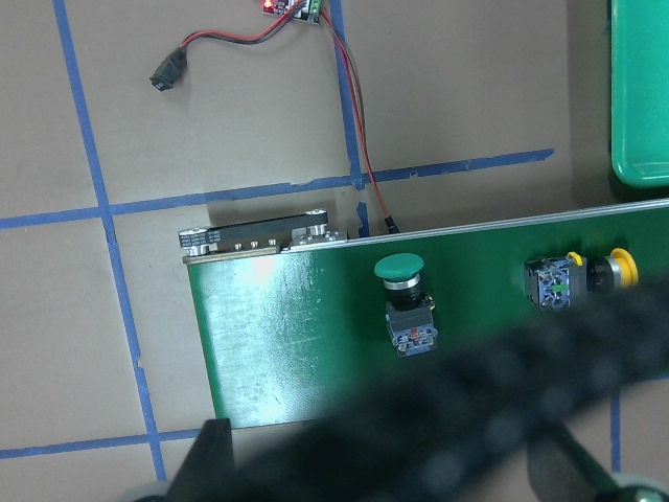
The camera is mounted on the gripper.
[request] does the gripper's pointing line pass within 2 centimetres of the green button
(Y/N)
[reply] N.
